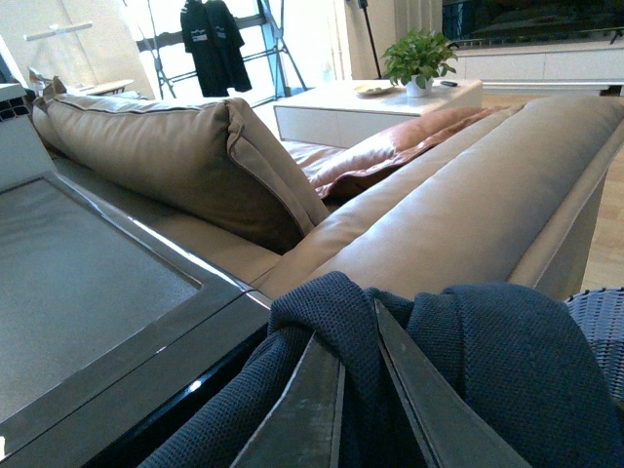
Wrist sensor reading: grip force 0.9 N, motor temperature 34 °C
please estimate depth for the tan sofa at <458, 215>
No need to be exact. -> 20 inches
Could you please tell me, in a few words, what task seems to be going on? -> Picking up or moving dark fabric
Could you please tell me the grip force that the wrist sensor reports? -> The reported grip force is 0.9 N.
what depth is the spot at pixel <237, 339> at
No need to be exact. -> 8 inches
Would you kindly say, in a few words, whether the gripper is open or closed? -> Closed on the dark fabric
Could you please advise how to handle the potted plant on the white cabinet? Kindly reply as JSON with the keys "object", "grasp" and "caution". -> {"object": "potted plant", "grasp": "hold the white pot firmly by its sides", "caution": "keep it upright and avoid crushing the leaves"}
